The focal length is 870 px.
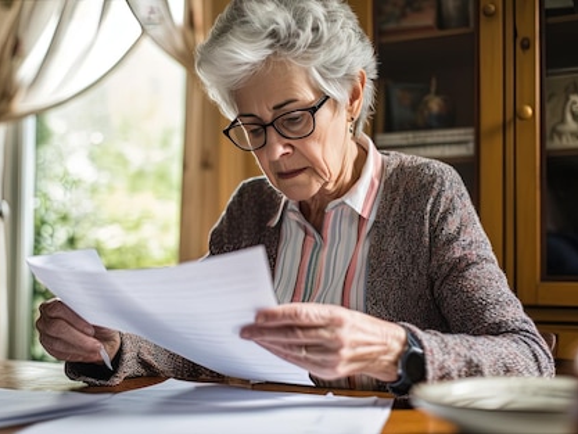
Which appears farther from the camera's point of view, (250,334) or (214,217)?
(214,217)

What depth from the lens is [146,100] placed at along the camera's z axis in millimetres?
3329

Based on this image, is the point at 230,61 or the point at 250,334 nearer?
the point at 250,334

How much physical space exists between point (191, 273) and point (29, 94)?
2.56 m

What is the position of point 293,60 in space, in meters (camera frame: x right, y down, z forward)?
(0.01, -0.26, 1.44)

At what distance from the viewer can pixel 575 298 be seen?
7.29ft

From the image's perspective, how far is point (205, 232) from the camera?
276 cm

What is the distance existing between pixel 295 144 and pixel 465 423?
2.56 ft

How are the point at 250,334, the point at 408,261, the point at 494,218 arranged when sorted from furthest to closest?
the point at 494,218 → the point at 408,261 → the point at 250,334

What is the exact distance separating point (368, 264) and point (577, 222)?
100 cm

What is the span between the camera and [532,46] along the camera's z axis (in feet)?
7.42

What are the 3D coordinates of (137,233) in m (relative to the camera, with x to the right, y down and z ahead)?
(-0.58, 0.06, 3.34)

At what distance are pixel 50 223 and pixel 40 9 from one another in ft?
2.75

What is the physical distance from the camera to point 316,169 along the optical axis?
147cm

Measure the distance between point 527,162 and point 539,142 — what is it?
61mm

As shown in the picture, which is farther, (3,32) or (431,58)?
(3,32)

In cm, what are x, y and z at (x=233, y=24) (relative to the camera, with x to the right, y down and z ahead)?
(-9, -32, 146)

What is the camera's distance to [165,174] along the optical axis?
3.32 metres

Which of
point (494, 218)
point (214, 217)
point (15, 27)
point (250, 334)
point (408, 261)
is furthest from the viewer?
point (15, 27)

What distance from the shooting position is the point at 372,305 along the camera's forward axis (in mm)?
1419

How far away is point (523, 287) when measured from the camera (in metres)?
2.26

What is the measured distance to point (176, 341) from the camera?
1.05 m

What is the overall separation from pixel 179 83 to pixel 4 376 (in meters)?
2.11
